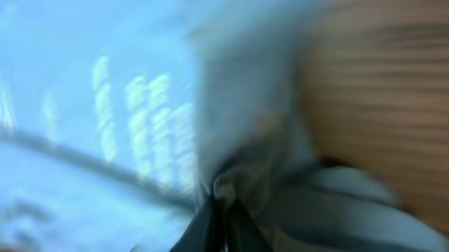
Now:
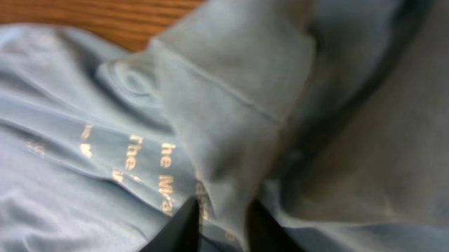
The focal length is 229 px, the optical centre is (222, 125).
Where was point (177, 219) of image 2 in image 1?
on the gripper
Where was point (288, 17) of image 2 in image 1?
out of view
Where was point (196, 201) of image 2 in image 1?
on the gripper
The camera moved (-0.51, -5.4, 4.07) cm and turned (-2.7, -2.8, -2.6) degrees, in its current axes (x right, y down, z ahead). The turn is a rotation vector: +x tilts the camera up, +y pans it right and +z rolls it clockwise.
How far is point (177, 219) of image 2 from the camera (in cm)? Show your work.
Same point in image 1: it moves with the camera, so can't triangulate
Estimated depth: about 7.0 cm
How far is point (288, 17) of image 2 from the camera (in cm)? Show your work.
Same point in image 1: out of view, so can't triangulate
Estimated depth: about 8.8 cm
